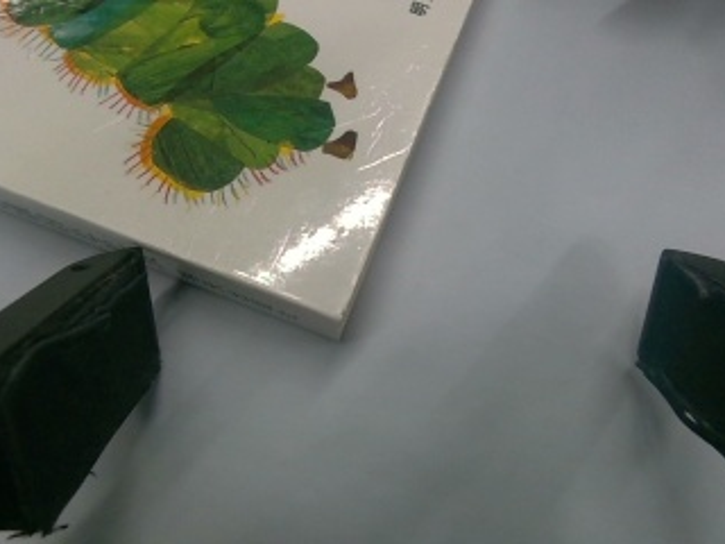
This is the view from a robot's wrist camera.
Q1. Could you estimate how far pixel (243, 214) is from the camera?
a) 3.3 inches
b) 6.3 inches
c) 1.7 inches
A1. a

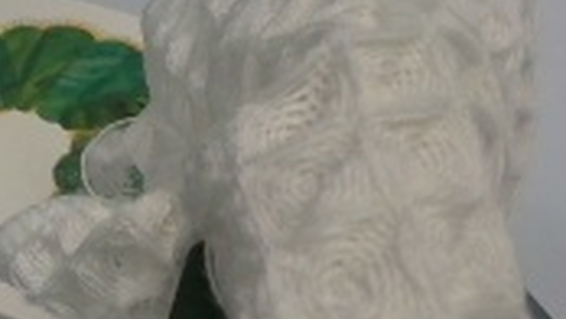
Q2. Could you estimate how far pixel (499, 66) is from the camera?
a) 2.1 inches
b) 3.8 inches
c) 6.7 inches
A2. b

